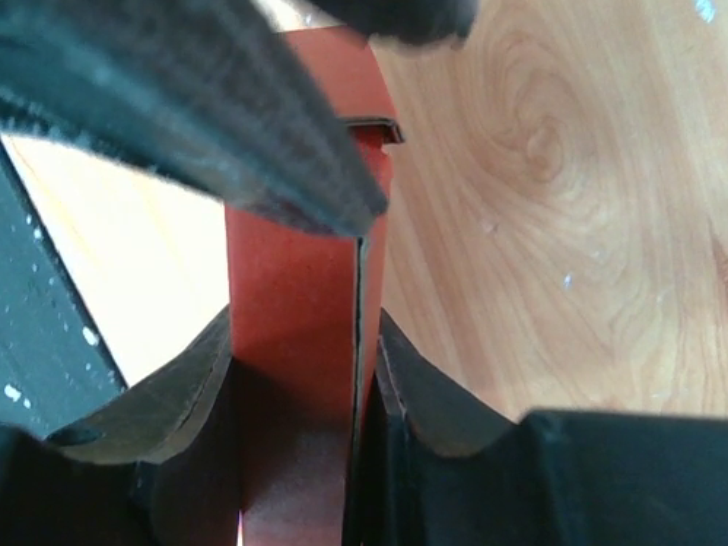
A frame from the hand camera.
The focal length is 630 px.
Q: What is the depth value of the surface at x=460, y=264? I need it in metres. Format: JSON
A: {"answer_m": 0.19}
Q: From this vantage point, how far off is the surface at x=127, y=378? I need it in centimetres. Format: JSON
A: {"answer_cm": 23}
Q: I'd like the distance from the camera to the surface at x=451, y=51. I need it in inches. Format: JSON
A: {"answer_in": 7}
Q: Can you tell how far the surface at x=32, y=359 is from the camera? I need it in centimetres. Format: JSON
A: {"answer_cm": 23}
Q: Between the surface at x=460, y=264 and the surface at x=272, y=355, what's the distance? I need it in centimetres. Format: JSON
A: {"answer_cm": 11}
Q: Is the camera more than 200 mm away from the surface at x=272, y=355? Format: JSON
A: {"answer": false}
